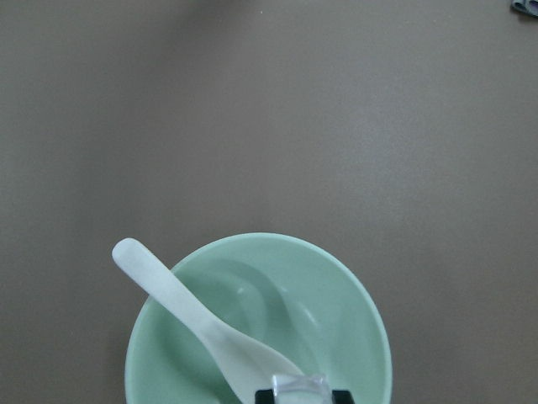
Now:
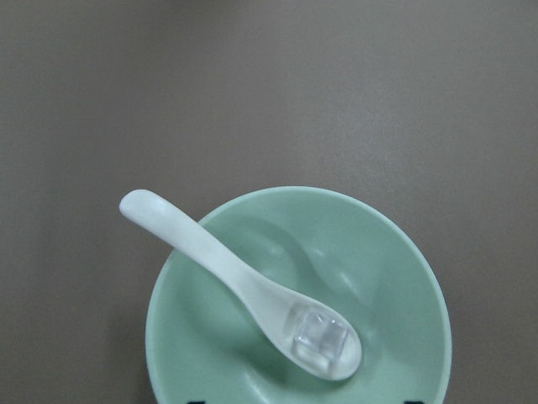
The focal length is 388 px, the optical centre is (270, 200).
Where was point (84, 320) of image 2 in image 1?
[80, 344]
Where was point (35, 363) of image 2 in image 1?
[37, 382]
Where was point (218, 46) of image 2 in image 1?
[210, 80]
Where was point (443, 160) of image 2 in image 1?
[416, 196]
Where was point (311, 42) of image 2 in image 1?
[298, 76]
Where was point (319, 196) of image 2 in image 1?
[285, 243]
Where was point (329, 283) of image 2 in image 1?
[297, 318]
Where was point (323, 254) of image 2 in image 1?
[292, 292]
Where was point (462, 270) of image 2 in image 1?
[425, 306]
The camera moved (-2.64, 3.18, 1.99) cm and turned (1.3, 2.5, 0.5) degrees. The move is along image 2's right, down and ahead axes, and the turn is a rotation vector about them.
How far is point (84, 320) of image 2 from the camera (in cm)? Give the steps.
Match in image 1: (80, 344)
Lens distortion: small
Corrected for the turn = (80, 344) rotated by (-1.3, -2.5, -0.5) degrees = (58, 359)
Disparity in y = 359 − 320 = 39 px
Pixels from centre = 359 − 200 = 159 px
Depth = (focal length × move down − pixels from centre × move ahead) / disparity = (388 × 3.18 − 159 × 1.99) / 39 = (1233.84 − 316.41) / 39 = 917.43 / 39 = 23.5 cm
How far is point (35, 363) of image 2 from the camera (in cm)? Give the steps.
Match in image 1: (37, 382)
Lens distortion: small
Corrected for the turn = (37, 382) rotated by (-1.3, -2.5, -0.5) degrees = (12, 400)
Disparity in y = 400 − 363 = 37 px
Pixels from centre = 400 − 200 = 200 px
Depth = (focal length × move down − pixels from centre × move ahead) / disparity = (388 × 3.18 − 200 × 1.99) / 37 = (1233.84 − 398) / 37 = 835.84 / 37 = 22.6 cm
